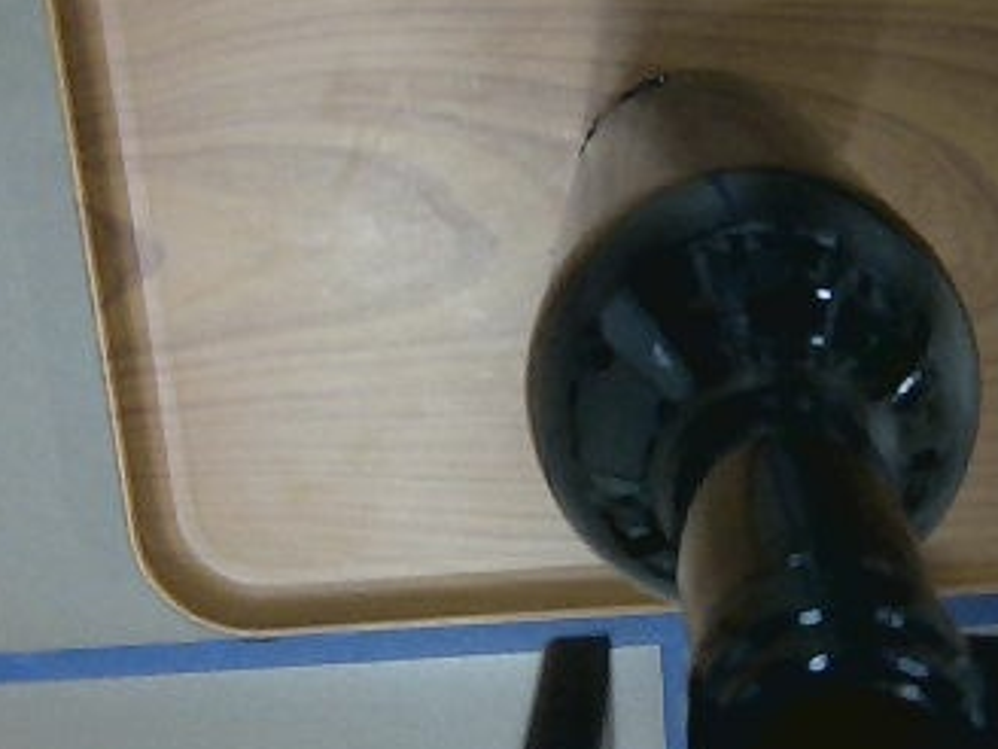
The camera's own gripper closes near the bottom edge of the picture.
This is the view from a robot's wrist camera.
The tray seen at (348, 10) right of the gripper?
Nope
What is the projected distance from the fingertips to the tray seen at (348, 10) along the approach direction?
Roughly 205 millimetres
